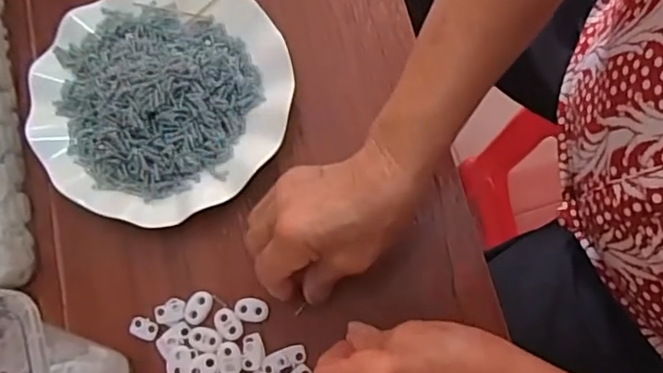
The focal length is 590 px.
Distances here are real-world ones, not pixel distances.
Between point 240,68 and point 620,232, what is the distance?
28.2 centimetres

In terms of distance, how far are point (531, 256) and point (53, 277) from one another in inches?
13.63

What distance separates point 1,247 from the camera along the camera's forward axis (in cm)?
40.0

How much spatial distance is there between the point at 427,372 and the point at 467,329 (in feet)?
0.12

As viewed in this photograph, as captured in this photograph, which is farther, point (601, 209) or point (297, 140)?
point (297, 140)

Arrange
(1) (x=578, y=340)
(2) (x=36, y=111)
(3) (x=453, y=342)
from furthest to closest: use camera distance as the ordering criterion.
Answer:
(2) (x=36, y=111)
(1) (x=578, y=340)
(3) (x=453, y=342)

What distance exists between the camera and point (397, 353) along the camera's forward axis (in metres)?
0.32

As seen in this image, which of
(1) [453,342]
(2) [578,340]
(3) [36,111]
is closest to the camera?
(1) [453,342]

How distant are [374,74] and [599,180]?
18.9 cm

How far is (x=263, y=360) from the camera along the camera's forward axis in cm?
40.0

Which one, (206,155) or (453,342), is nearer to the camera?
(453,342)

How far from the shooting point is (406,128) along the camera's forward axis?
0.34 m

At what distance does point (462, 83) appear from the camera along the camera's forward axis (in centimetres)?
32.7

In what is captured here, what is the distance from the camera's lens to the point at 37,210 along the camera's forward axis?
45.0 cm

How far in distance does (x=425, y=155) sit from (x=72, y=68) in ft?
0.91

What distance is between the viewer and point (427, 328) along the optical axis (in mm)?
330

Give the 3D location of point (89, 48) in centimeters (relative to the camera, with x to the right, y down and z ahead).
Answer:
(-17.6, -10.1, 45.5)

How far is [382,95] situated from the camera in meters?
0.45

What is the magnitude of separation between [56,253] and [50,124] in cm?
9.3

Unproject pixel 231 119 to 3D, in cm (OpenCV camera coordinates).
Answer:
(-7.0, -4.8, 43.5)

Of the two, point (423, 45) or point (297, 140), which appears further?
point (297, 140)

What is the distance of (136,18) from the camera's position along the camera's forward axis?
0.46 m

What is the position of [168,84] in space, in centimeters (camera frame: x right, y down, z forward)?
(-11.0, -6.9, 41.7)
